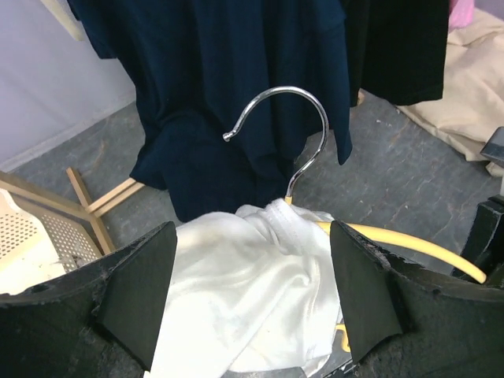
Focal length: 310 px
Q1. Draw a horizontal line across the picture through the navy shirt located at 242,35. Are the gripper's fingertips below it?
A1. Yes.

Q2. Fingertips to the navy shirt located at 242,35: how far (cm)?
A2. The distance from the fingertips to the navy shirt located at 242,35 is 22.9 cm.

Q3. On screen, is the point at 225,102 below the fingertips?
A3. No.

